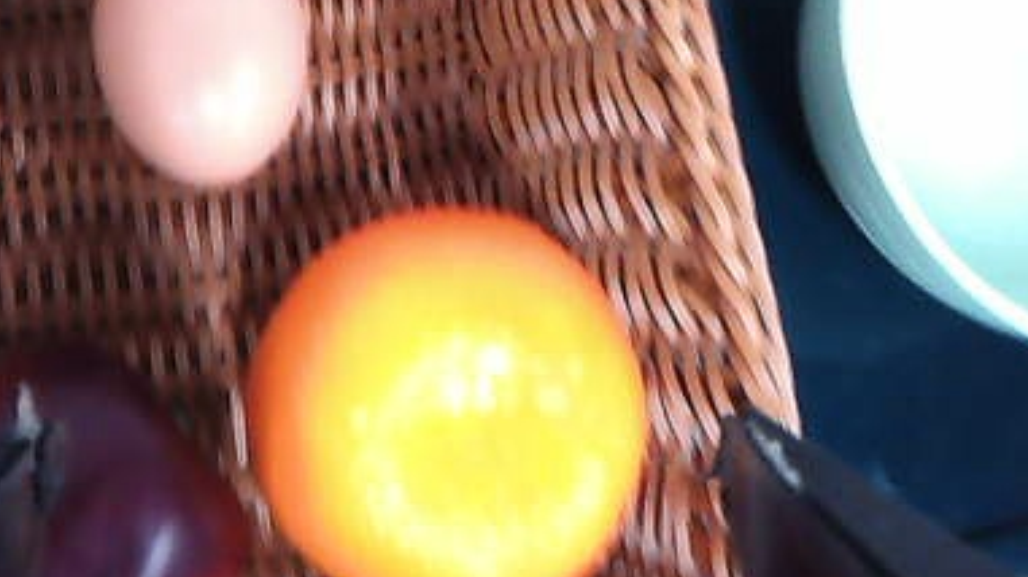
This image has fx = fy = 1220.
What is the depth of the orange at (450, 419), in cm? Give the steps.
Physical size ≈ 7.4 cm
Edge pixels: (268, 497), (630, 342)
Size in the image = √((630 - 268)² + (497 - 342)²) = 394 px
Distance from the camera = focal length · physical size / size in the image = 1220 · 7.4 / 394 = 22.9 cm
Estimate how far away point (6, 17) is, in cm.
26.9
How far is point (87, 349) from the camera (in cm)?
22.3
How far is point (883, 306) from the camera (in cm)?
32.3
